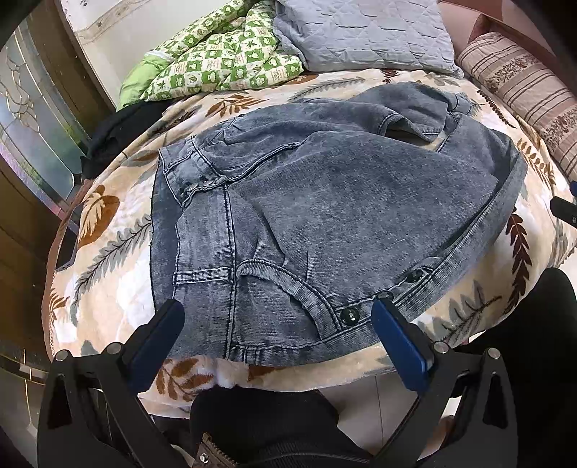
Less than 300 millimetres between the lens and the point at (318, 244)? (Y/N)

Y

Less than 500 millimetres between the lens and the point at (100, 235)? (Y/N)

Y

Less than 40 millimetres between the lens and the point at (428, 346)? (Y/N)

N

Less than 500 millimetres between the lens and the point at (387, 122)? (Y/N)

Y

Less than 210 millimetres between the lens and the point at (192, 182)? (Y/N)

N

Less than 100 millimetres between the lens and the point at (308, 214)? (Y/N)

N

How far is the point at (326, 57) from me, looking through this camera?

418 millimetres

